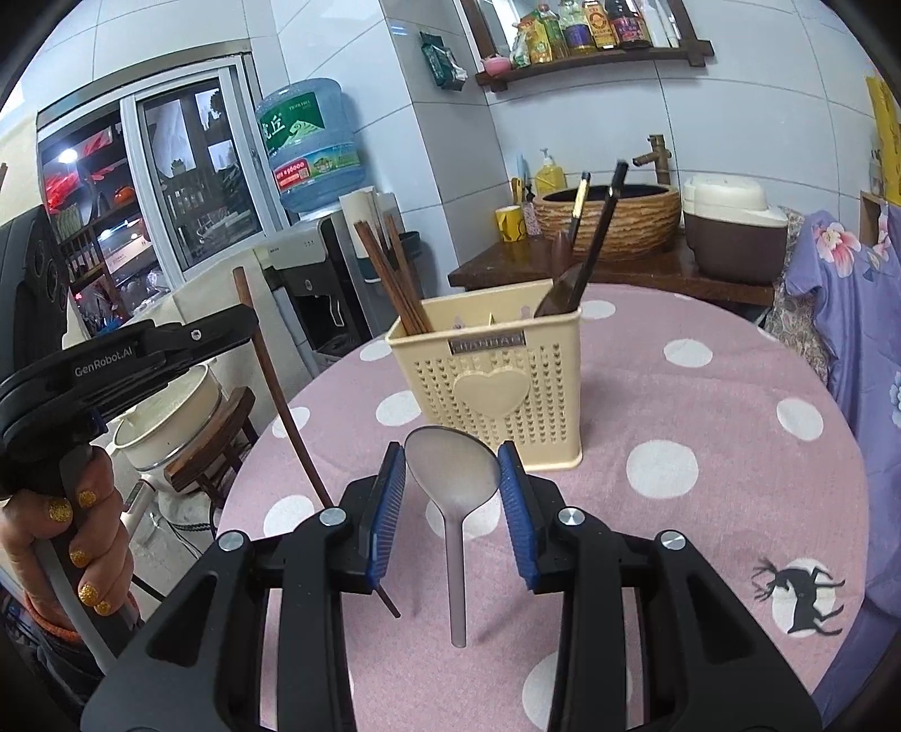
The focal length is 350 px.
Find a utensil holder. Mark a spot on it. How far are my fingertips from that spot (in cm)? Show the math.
Where the fingertips would meet: at (454, 459), depth ≈ 12.9 cm
Utensil holder: at (495, 372), depth ≈ 24.7 cm
Ahead = object depth − fingertip depth = 24.7 − 12.9 = 11.8 cm
Right of the fingertips ≈ 3.1 cm
Down from the fingertips ≈ -3.0 cm
Distance = √(ahead² + right² + down²) = √(11.8² + 3.1² + (-3.0)²) = 12.6 cm
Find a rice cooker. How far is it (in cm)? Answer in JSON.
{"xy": [736, 237], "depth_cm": 42.0}
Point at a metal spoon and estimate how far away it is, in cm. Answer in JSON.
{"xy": [458, 471], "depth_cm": 12.2}
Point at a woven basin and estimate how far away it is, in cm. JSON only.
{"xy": [646, 219], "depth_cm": 59.0}
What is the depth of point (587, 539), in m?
0.068
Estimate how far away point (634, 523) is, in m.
0.224
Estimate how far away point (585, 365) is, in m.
0.417
